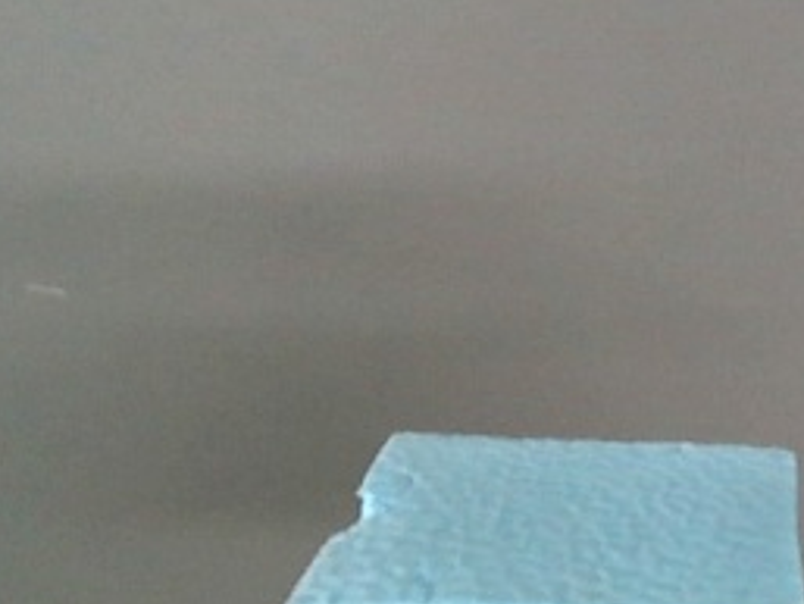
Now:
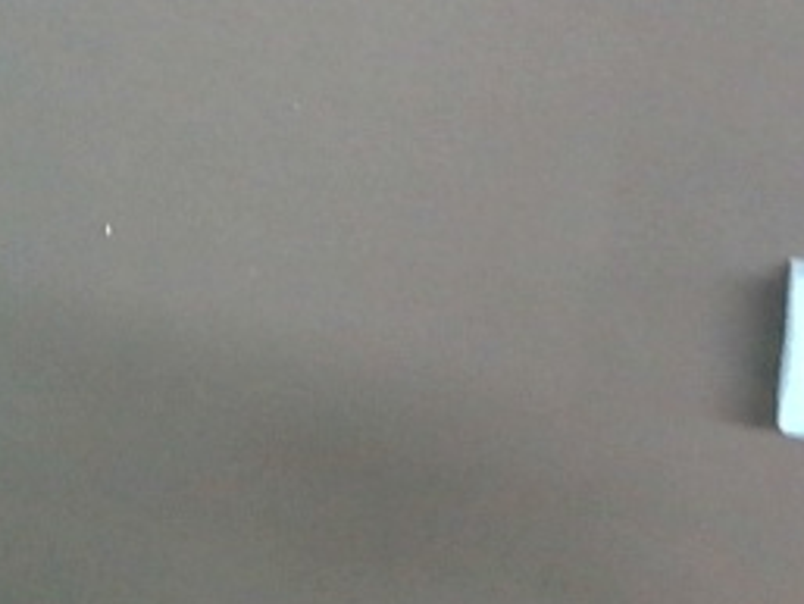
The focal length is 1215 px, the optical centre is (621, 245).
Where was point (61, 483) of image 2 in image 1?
[87, 585]
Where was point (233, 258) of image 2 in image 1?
[214, 289]
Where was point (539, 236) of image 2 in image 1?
[585, 184]
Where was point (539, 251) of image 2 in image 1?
[589, 203]
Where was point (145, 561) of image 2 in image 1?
out of view
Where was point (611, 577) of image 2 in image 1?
hidden
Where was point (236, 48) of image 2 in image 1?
[145, 31]
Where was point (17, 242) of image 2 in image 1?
out of view
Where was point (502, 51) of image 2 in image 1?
out of view
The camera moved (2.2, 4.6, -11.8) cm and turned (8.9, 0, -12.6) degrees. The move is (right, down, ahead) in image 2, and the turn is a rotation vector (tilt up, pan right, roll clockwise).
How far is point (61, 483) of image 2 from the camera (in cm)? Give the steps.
Same point in image 1: (87, 585)
Lens distortion: small
With the camera's turn undone = (87, 585) rotated by (-8.9, 0, 12.6) degrees = (-25, 663)
Parallax in y = 663 − 483 = 180 px
Pixels from centre = 663 − 245 = 418 px
Depth = (focal length × move down − pixels from centre × move ahead) ÷ parallax = (1215 × 4.6 − 418 × (-11.8)) ÷ 180 = (5589 − (-4932.4)) ÷ 180 = 10521.4 ÷ 180 = 58.5 cm
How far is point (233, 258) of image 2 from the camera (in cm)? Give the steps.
Same point in image 1: (214, 289)
Lens distortion: small
With the camera's turn undone = (214, 289) rotated by (-8.9, 0, 12.6) degrees = (188, 387)
Parallax in y = 387 − 258 = 129 px
Pixels from centre = 387 − 245 = 142 px
Depth = (focal length × move down − pixels from centre × move ahead) ÷ parallax = (1215 × 4.6 − 142 × (-11.8)) ÷ 129 = (5589 − (-1675.6)) ÷ 129 = 7264.6 ÷ 129 = 56.3 cm
